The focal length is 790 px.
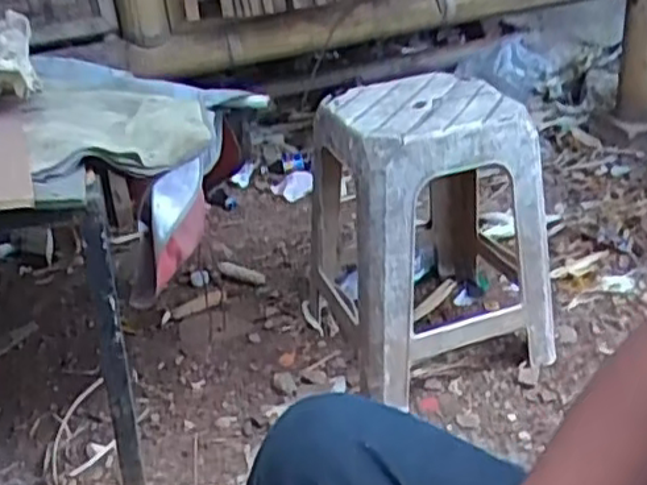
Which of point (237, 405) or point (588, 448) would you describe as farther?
point (237, 405)

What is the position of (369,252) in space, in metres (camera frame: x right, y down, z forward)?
(0.073, 0.016, 1.243)

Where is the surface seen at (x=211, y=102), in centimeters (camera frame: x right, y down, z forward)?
(-17.9, -22.4, 126.1)

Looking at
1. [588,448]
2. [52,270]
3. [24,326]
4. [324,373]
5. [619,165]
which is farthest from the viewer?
[619,165]

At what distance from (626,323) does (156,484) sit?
94.5cm

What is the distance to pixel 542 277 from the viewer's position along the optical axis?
1.374 meters

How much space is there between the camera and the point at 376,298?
1.256 metres

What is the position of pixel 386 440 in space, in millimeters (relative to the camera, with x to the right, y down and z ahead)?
(41, 129, 512)

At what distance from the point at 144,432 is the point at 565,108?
6.237ft

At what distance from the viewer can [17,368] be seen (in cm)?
155.1

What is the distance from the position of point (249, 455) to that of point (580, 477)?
91.6 centimetres

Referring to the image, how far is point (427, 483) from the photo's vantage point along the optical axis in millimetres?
504

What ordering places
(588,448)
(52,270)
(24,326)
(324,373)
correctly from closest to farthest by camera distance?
(588,448) < (324,373) < (24,326) < (52,270)

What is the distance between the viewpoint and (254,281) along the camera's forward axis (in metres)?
1.782

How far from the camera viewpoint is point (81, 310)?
1.695 m

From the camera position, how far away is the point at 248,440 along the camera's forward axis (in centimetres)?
130.8

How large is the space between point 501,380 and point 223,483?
1.705ft

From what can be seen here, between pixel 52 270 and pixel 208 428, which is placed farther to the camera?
pixel 52 270

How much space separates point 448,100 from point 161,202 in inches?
21.01

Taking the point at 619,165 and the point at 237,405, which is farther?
the point at 619,165

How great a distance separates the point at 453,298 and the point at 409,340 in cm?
38.8

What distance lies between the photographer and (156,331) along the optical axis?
5.352 ft

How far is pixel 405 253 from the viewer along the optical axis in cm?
124.6
